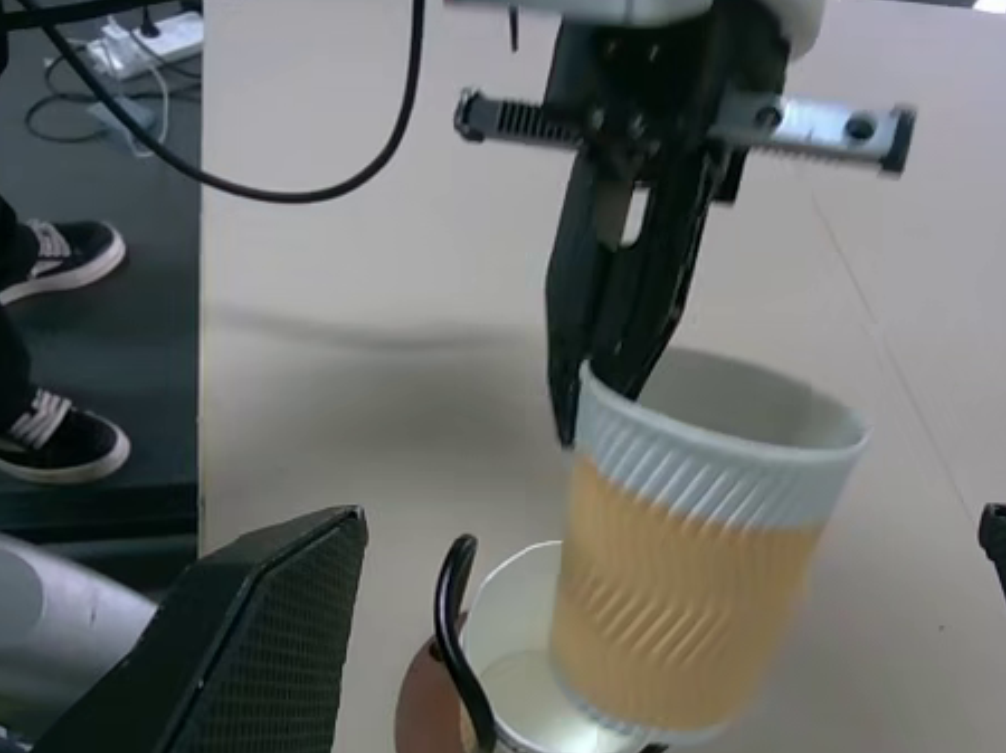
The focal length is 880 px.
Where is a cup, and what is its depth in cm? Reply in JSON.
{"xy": [709, 481], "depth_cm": 18.7}
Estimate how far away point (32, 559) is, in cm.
48.4
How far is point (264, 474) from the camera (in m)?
0.41
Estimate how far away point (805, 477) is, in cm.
19.0
